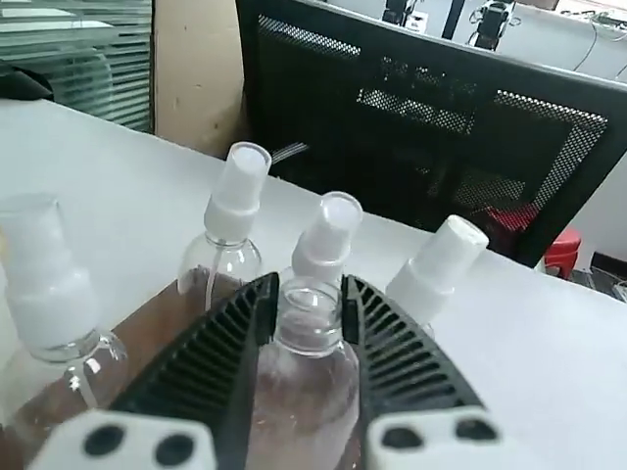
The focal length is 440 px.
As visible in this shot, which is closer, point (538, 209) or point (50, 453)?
point (50, 453)

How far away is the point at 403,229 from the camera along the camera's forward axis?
1.532 ft

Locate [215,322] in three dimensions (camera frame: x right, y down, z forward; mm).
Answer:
(-26, 22, 109)

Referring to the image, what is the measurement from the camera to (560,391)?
12.48 inches

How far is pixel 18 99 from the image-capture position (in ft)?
1.747

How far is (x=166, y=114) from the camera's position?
0.987 m

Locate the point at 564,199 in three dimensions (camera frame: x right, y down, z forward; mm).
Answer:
(253, -38, 463)

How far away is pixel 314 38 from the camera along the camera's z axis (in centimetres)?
48.8

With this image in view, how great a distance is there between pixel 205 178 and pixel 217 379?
0.403m

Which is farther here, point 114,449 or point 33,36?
point 33,36

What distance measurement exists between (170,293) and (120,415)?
0.568 ft

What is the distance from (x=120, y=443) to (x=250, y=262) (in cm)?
13.6

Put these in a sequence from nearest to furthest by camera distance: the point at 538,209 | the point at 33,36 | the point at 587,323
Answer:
1. the point at 587,323
2. the point at 538,209
3. the point at 33,36

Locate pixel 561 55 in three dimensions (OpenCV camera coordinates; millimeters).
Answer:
(757, -570, 1399)

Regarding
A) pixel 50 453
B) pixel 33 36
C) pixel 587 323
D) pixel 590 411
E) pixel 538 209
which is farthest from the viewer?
pixel 33 36

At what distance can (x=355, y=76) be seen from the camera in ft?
1.612

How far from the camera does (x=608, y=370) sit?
0.346 metres

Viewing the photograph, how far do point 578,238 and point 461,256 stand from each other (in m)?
1.118

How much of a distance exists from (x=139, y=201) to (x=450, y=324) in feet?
0.963

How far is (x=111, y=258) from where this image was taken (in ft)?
1.087

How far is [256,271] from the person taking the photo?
21.0cm

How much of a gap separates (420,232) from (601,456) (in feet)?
0.816
